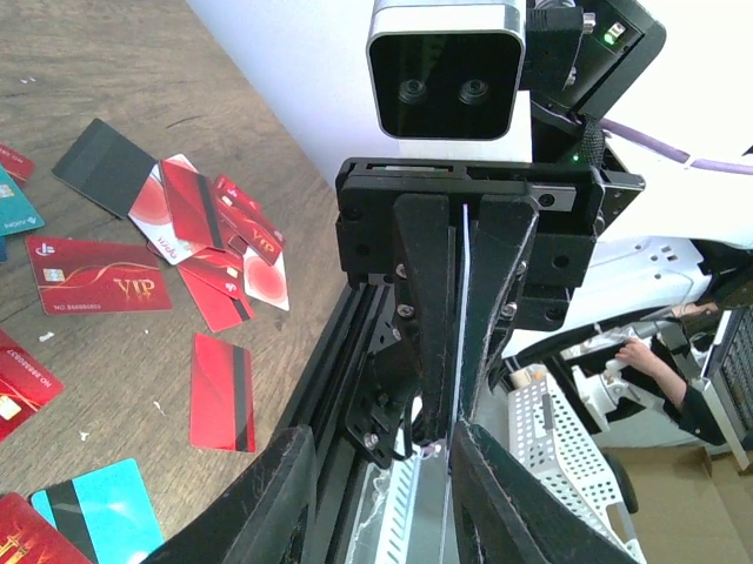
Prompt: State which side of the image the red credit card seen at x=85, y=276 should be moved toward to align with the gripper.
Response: Right

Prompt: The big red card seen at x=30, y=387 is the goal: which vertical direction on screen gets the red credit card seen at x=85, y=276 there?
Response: Down

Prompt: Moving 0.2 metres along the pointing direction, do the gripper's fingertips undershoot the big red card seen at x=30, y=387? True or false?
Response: False

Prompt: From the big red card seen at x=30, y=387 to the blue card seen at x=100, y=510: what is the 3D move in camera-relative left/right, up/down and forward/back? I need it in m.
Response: Right 0.038 metres, down 0.064 metres, back 0.002 metres

